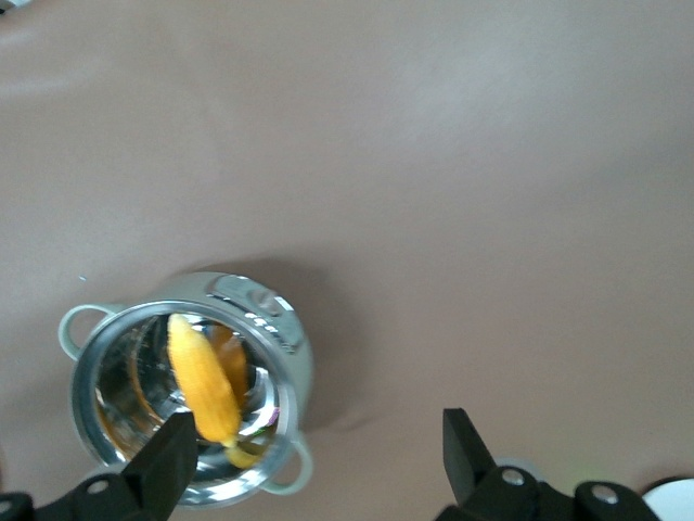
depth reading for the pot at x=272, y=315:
44.8 centimeters
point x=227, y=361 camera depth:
50.6 centimeters
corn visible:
Y
